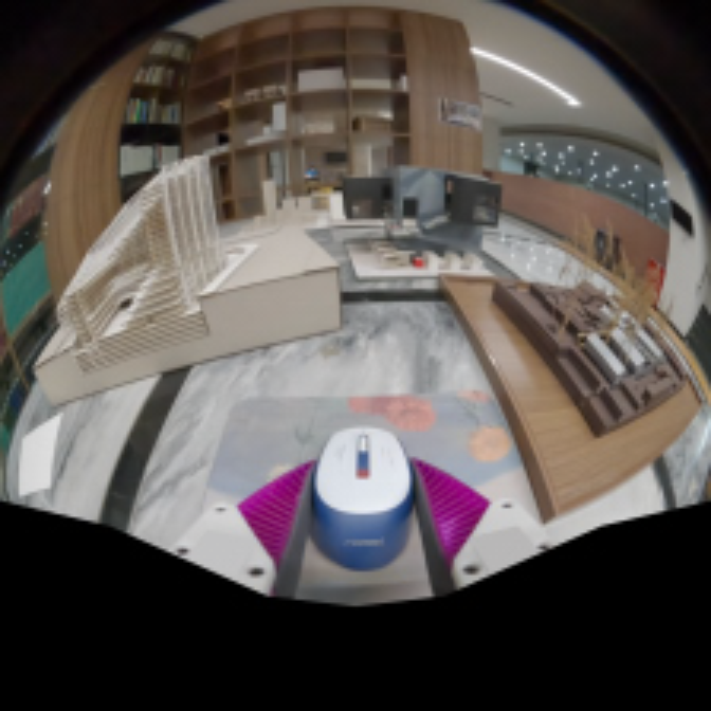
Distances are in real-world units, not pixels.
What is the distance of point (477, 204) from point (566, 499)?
488mm

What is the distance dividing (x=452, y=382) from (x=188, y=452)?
273mm

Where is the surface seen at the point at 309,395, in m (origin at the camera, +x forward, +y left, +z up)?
(0.273, 0.046, -0.040)

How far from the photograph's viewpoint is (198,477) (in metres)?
0.191

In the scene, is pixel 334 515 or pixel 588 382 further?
pixel 588 382

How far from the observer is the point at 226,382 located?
0.288 meters

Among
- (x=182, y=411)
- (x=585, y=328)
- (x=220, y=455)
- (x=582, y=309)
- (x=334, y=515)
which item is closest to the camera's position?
(x=334, y=515)

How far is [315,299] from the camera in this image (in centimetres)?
32.6

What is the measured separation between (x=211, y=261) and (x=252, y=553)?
34.9 cm

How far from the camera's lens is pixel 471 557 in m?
0.063

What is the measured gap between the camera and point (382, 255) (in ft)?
1.745

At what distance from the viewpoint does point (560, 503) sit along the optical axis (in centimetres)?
15.1

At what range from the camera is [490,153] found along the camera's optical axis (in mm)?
4832

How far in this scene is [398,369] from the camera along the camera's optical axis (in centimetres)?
30.2

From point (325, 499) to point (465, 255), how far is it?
1.843 feet

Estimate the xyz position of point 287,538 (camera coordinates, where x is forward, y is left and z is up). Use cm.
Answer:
(8.3, 2.5, -6.7)

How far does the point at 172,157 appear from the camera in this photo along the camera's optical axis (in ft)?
5.009

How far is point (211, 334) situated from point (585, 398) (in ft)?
1.417

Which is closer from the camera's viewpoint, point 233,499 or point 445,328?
point 233,499

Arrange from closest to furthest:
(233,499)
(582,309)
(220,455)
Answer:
(233,499) < (220,455) < (582,309)

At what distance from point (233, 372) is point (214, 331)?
55mm

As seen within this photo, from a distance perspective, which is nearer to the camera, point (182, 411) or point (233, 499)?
point (233, 499)

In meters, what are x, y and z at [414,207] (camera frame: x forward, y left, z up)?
(0.488, -0.115, 0.291)
